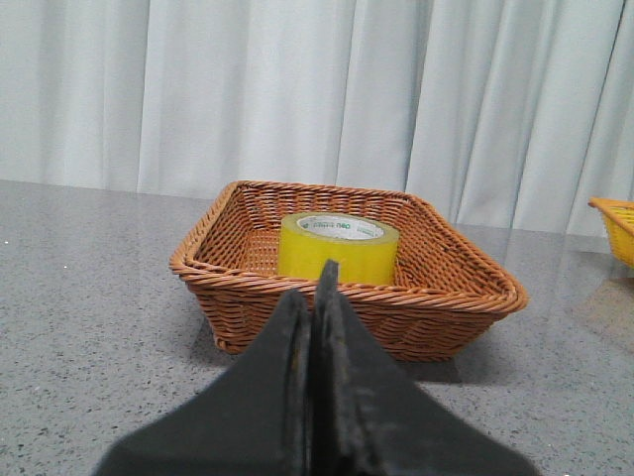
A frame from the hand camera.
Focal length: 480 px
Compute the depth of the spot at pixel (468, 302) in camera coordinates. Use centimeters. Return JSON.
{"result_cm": 30.6}
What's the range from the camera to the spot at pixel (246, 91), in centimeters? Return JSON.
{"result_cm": 75.8}
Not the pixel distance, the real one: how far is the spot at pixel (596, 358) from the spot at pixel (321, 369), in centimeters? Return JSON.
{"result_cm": 37.9}
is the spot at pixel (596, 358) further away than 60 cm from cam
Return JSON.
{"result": false}
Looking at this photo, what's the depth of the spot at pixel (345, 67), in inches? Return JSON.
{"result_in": 29.4}
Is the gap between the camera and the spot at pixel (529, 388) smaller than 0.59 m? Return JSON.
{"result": true}
